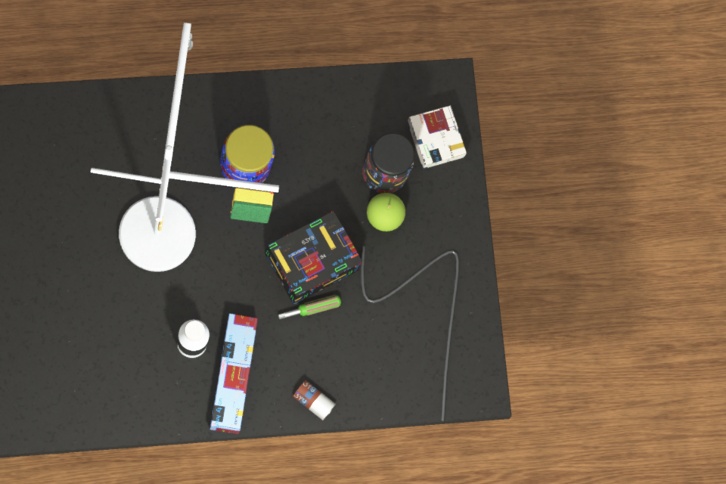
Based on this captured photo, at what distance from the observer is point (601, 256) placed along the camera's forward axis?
15.993 feet

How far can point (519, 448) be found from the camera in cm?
477.0

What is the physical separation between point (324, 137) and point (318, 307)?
0.29 meters

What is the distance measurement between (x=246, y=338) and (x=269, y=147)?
0.30 meters

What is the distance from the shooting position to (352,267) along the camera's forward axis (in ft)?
13.56

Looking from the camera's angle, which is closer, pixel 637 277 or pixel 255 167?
pixel 255 167

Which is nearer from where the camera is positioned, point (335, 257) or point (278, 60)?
point (335, 257)

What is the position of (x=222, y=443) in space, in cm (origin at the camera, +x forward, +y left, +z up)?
(471.2, 25.4, -36.5)

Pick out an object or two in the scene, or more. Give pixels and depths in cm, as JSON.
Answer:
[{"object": "bottle", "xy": [193, 338], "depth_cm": 404.0}, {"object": "box", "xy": [436, 137], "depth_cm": 423.5}]

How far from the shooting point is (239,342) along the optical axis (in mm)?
4108

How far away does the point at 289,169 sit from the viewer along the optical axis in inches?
166.28

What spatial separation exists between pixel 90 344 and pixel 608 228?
1.19 meters

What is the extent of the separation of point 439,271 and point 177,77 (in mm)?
681

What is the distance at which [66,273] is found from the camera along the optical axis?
414.2cm

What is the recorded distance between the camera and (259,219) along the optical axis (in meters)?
3.91

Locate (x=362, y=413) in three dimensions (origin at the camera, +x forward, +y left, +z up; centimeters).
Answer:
(414.1, 0.1, -27.2)

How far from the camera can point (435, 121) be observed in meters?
4.24
